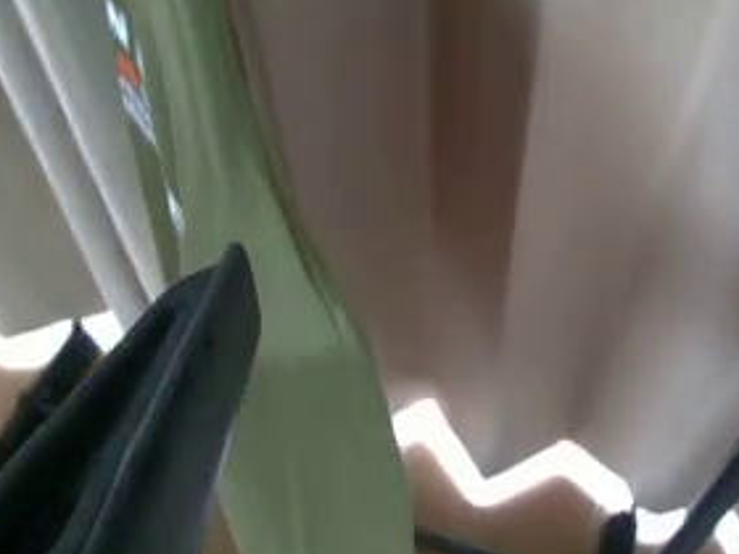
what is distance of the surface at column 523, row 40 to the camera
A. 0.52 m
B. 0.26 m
A.
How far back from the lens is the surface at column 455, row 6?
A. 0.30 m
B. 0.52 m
B.
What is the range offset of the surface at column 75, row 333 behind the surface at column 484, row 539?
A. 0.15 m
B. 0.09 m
A.
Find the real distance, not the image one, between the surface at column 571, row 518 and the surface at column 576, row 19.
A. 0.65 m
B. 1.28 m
A.
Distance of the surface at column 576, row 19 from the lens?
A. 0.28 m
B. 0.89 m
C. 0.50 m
C.
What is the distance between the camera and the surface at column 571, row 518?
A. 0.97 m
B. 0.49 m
A.
